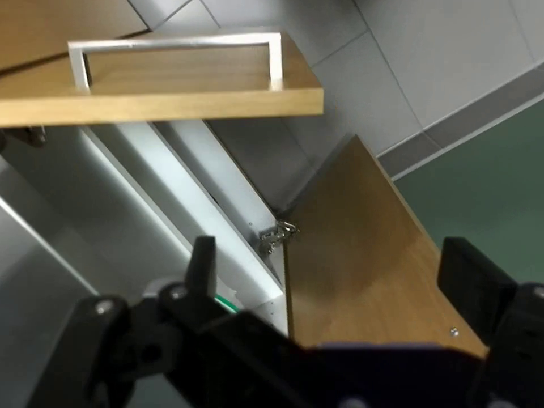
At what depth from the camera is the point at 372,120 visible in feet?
3.773

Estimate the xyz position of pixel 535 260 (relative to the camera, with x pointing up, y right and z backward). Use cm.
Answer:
(-8.7, 40.0, -66.0)

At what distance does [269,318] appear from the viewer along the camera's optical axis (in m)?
0.842

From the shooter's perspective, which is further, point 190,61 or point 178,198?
point 178,198

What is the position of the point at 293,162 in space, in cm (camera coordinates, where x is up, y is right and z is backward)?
(11.8, 5.9, -118.6)

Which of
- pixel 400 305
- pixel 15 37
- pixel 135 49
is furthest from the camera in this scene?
pixel 400 305

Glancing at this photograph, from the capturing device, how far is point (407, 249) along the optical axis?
0.624 metres

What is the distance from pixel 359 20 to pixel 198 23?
39.9 centimetres

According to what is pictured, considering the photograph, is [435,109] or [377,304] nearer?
[377,304]

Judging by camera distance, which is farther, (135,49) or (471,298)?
(135,49)

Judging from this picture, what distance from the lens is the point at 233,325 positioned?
0.305 ft

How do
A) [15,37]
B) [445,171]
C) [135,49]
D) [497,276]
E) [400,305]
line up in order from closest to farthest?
[497,276] < [135,49] < [15,37] < [400,305] < [445,171]

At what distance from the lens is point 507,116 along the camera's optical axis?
3.253 ft

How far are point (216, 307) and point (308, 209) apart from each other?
3.175 ft

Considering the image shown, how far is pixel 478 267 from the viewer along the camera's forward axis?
0.452ft

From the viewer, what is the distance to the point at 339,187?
3.224 ft

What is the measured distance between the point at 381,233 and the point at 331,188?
321 millimetres

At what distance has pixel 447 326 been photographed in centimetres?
48.1

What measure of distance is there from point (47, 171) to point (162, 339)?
48.1cm

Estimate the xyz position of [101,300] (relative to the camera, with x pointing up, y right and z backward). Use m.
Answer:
(-0.025, -0.044, -0.104)

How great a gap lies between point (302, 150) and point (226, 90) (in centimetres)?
88.7

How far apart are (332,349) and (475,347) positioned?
0.418m

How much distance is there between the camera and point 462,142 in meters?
1.016
